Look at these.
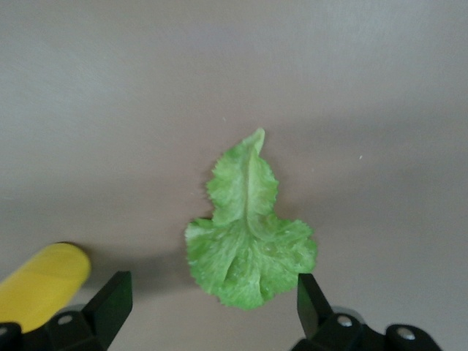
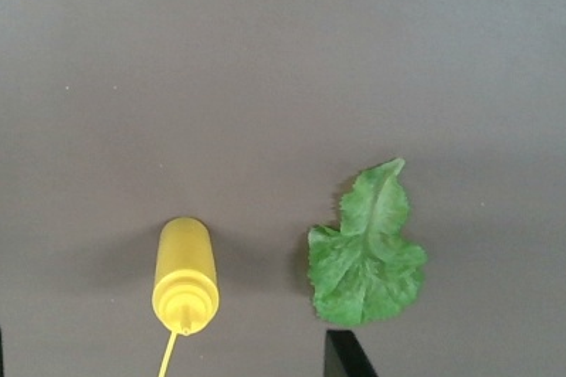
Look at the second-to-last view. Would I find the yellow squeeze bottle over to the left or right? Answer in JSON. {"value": "left"}
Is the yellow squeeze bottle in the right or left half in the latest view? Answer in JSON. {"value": "left"}
